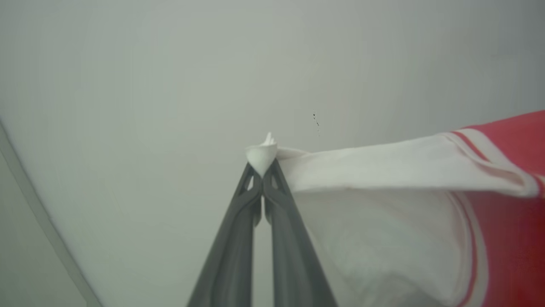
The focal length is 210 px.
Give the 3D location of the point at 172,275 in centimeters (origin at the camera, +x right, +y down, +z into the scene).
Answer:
(-27.0, 34.6, 55.6)

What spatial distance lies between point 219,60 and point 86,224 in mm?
564

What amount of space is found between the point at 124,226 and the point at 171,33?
1.745 feet

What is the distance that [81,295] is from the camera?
19.90 inches

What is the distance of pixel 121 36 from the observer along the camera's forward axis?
540mm

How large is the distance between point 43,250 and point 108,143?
292mm

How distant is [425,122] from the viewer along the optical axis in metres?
0.611

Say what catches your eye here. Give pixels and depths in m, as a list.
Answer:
- pale wall [127,76]: 0.543 m

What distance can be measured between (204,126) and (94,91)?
0.998ft

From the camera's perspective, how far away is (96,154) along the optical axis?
0.537 metres

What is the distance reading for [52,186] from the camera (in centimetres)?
49.8

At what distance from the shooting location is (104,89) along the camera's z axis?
538 millimetres

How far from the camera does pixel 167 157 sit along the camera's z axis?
21.79 inches

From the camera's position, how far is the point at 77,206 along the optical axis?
1.742ft

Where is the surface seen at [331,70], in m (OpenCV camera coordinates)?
(0.168, -0.221, 0.592)
